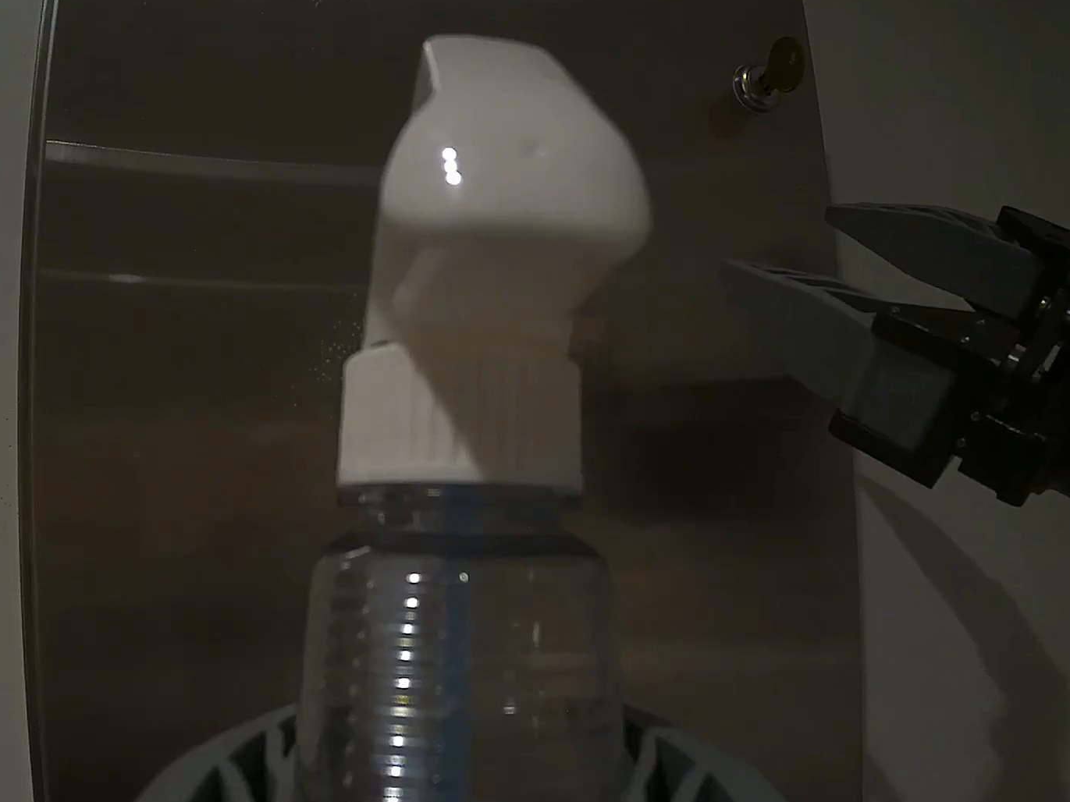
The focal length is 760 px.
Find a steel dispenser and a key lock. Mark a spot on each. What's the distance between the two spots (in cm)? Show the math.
Steel dispenser: pixel (186, 260), depth ≈ 24.1 cm
Key lock: pixel (764, 83), depth ≈ 28.9 cm
Gap across the image ≈ 23.0 cm
Depth gap = 28.9 − 24.1 = 4.8 cm
Distance = √(gap across the image² + depth gap²) = √(23.0² + 4.8²) = 23.5 cm
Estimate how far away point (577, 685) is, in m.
0.095
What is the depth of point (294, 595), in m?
0.246
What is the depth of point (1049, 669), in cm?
40.0
